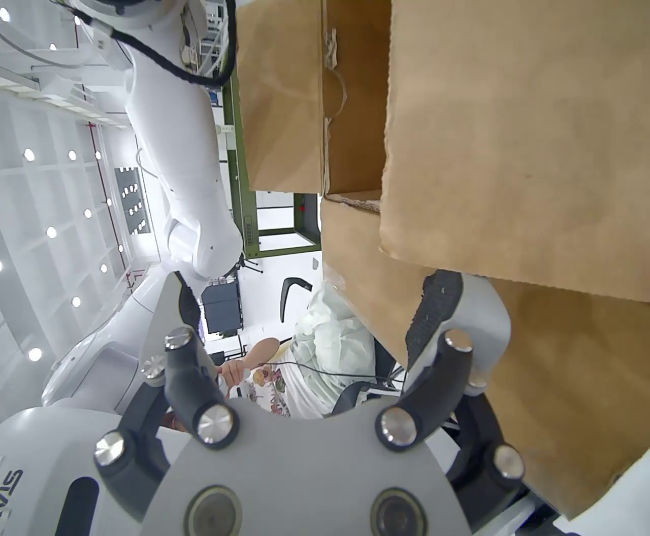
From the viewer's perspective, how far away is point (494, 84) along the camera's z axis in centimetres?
6.8

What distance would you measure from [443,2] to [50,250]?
650.0 centimetres

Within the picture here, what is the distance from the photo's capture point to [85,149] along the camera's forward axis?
5375 mm

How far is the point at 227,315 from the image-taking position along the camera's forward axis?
213.84 inches

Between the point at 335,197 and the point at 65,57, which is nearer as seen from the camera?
the point at 335,197

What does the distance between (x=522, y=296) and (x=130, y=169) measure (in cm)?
774.2

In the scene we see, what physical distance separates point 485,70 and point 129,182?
770.0 centimetres

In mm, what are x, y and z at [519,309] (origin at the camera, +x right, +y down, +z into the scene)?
(104, 26, 116)

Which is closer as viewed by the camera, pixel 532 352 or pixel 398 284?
pixel 532 352

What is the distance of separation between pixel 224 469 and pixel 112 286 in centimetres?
779.4

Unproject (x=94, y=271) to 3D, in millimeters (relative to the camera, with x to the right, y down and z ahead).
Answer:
(-5060, 305, 5351)

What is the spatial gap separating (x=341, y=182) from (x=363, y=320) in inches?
6.88

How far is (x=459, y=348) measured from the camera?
0.228 ft

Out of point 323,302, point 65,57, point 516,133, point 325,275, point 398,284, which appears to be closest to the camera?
point 516,133

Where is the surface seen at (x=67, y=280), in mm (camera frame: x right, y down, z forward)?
(-4947, 449, 4582)

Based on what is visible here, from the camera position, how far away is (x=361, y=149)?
0.311 meters

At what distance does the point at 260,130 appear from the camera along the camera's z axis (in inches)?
12.63

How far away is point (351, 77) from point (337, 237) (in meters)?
0.191

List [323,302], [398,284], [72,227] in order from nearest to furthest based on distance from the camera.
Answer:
[398,284]
[323,302]
[72,227]

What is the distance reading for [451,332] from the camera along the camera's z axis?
0.243 ft

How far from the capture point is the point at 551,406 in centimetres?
10.6

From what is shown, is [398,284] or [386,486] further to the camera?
[398,284]

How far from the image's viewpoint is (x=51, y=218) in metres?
4.309
